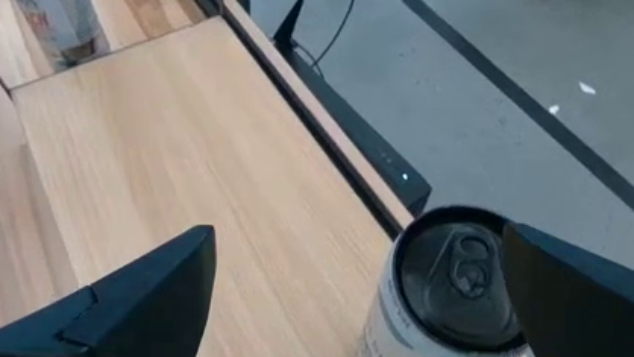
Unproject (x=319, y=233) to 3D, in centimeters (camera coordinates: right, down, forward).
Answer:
(0.2, 3.8, 34.6)

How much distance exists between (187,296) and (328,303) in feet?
0.794

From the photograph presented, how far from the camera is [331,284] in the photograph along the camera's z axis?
0.328 m

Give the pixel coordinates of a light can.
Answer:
(436, 315)

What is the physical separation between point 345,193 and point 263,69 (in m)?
0.172

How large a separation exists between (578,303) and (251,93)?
0.359 metres

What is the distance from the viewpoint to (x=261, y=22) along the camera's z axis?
1790 mm

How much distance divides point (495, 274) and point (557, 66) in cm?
179.1

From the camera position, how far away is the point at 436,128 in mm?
1543

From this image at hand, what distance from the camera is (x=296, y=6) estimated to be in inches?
37.38

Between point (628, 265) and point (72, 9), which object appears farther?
point (628, 265)

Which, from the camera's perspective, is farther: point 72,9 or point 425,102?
point 425,102

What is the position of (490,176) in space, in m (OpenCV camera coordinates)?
(0.514, -0.005, 1.450)

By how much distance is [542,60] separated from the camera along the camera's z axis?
5.681 ft

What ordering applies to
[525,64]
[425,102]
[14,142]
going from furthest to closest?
1. [525,64]
2. [425,102]
3. [14,142]

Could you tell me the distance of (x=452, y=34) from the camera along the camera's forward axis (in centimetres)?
178.8

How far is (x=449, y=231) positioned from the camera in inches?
6.91

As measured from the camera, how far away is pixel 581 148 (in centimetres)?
152.2
